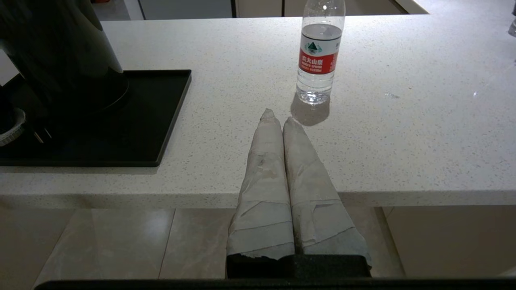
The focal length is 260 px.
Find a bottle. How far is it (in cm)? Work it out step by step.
Pixel: (317, 25)
Endpoints: (300, 49), (337, 53)
Size in pixels = sqrt((337 - 300)**2 + (53 - 49)**2) = 37 px
Physical size ~ 5.7 cm
Distance from the camera = focal length * physical size / size in pixels = 260 * 5.7 / 37 = 40.1 cm
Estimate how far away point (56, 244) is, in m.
1.130
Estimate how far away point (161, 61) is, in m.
0.573
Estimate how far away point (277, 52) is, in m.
0.595
